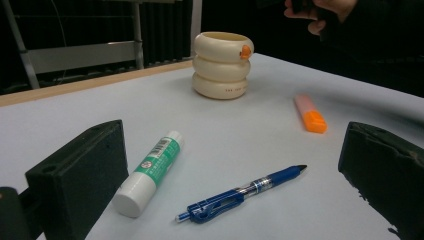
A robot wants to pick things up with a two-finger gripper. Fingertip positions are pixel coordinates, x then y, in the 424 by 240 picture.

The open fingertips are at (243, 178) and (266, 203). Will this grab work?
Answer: Yes

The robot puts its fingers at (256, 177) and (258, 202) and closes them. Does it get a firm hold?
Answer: No

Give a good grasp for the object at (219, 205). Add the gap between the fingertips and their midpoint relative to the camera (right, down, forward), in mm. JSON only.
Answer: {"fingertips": [[241, 179], [263, 204]], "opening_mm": 33, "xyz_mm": [38, 67, 205]}

